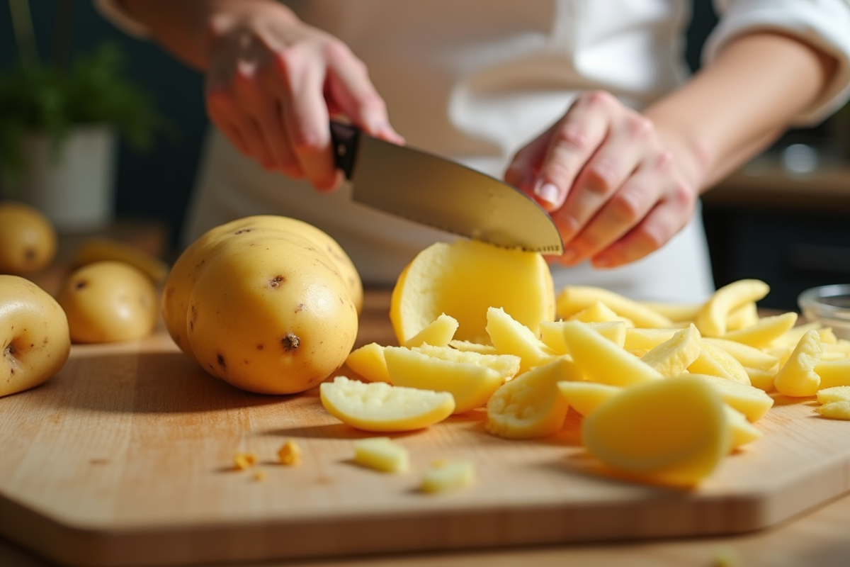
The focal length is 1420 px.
open gripper how much for the whole potato at (x=264, y=304) in inches? Digits only.
3.9
What's your best estimate of how long the potato slice at (x=661, y=431) is in inches? Digits only.
2.8
Tell me the width of the chef knife in the real world. I need it in inches. Digits only.
1.7
Give me the width of the white plant pot, please. I need it in inches. Digits only.
4.7
wondering how long the cut potato chunk at (x=471, y=289) is
I need it in inches. Digits only.
3.9
